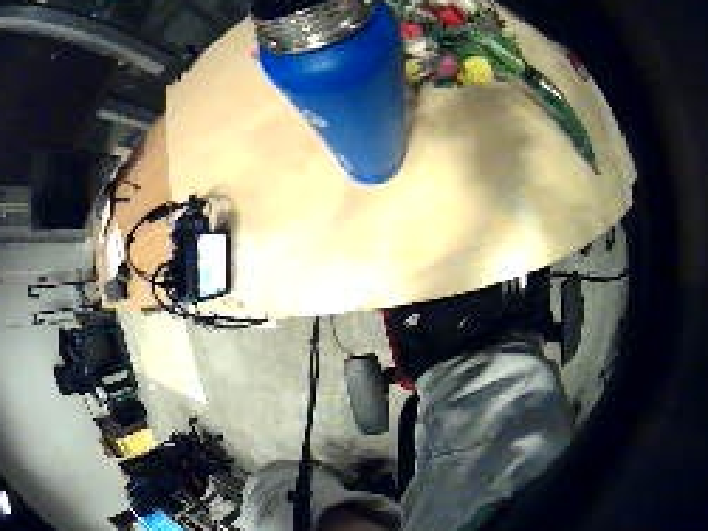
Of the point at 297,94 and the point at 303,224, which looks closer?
the point at 297,94

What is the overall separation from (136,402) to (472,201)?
179.59 inches

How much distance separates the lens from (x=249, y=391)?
55.77 inches

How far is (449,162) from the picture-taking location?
30.6 cm

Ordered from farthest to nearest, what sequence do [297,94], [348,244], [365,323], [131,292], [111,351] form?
1. [111,351]
2. [365,323]
3. [131,292]
4. [348,244]
5. [297,94]

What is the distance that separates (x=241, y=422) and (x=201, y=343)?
2.604ft

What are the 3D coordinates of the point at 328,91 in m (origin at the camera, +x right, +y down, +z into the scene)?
(-0.007, -0.091, 0.096)

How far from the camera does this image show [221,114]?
1.263 ft

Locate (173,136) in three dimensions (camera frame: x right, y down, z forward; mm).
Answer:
(-504, -390, 431)

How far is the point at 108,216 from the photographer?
682 mm

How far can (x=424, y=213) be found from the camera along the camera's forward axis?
32.3 centimetres

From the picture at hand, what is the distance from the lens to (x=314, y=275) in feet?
1.215

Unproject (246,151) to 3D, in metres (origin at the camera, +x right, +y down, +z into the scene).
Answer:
(-0.207, -0.239, 0.378)

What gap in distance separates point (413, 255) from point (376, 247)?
0.183ft

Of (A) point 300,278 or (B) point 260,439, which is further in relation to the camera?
(B) point 260,439

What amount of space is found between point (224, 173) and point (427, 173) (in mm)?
401

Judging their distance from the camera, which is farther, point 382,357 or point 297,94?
point 382,357

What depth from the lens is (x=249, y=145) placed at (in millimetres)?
375

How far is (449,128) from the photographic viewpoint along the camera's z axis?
11.74 inches

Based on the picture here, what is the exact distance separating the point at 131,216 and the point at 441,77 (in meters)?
1.231

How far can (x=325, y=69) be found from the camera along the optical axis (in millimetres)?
83

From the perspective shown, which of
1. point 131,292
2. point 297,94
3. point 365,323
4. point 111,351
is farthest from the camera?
point 111,351

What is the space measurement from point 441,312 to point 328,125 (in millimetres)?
508
